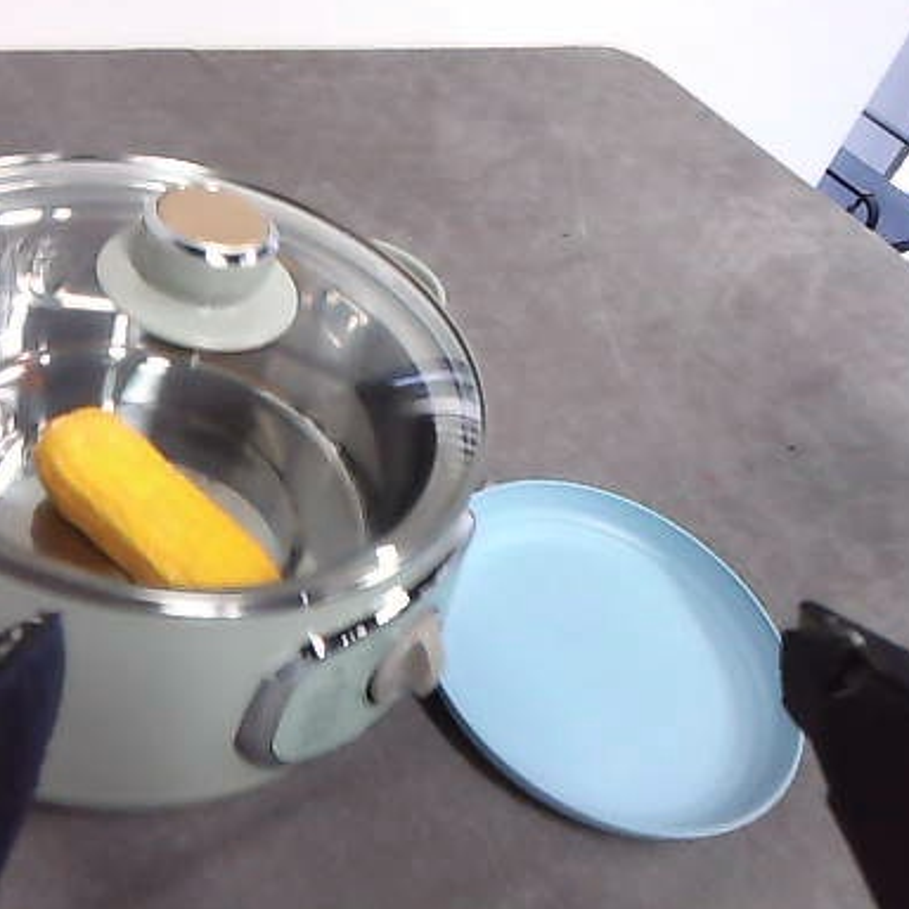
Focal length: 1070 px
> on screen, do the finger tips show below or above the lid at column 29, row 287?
below
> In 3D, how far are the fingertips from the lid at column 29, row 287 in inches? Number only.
13.6
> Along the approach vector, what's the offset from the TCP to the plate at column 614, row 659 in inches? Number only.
13.4
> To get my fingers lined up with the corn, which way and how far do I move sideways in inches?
4.8 left
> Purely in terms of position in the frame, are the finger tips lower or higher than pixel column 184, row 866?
higher
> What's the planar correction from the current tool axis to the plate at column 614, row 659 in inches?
3.6 right, 8.7 down
